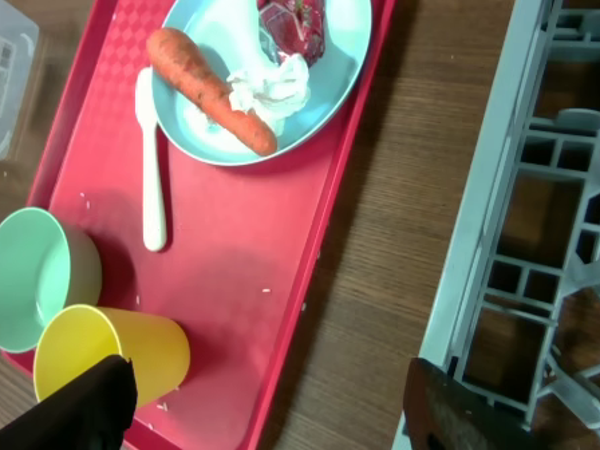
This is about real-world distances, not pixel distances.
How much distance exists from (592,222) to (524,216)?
31mm

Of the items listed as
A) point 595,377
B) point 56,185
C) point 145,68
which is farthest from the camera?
point 56,185

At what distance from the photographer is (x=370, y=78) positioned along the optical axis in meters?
0.286

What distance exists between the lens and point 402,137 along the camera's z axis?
11.40 inches

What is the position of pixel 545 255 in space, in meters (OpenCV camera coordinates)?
(0.133, 0.016, 0.248)

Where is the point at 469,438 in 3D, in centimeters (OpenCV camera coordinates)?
(2.6, 3.2, 6.8)

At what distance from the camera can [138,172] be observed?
14.56 inches

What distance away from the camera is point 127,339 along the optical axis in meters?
0.252

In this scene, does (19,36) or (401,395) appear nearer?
(401,395)

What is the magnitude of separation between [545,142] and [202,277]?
0.782 feet

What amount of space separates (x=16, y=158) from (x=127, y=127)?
16.0 centimetres

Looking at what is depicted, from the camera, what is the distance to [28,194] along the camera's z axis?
42.5 cm

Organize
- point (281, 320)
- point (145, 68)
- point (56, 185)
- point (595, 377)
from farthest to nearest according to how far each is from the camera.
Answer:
point (56, 185) → point (145, 68) → point (281, 320) → point (595, 377)

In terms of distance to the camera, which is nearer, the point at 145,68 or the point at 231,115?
the point at 231,115

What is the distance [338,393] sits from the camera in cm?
27.9

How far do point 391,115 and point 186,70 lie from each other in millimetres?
153

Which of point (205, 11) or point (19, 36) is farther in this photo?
point (19, 36)

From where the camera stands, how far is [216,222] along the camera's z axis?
13.01 inches

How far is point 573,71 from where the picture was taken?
25.5cm

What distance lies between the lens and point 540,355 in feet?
0.759

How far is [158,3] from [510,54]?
337mm

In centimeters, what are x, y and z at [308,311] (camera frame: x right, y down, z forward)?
(0.5, 5.8, 29.5)

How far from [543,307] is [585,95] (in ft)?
0.393
